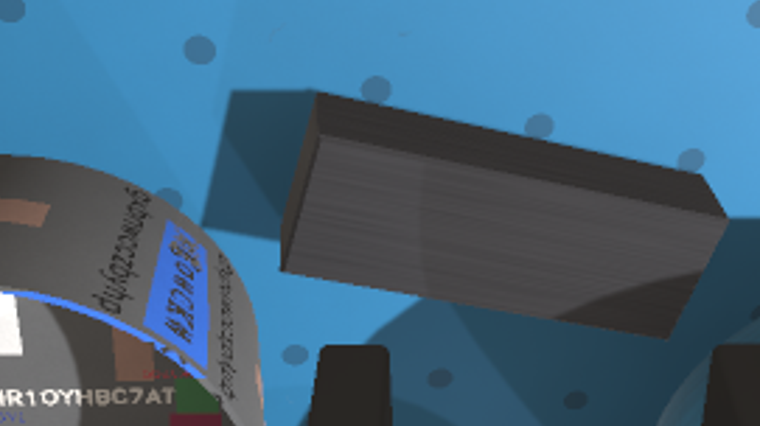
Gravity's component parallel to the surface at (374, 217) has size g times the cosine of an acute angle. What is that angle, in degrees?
90°
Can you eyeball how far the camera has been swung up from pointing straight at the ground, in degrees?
33°
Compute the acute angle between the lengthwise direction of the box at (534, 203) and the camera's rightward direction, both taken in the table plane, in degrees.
15°
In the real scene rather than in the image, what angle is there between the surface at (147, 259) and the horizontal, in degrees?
86°
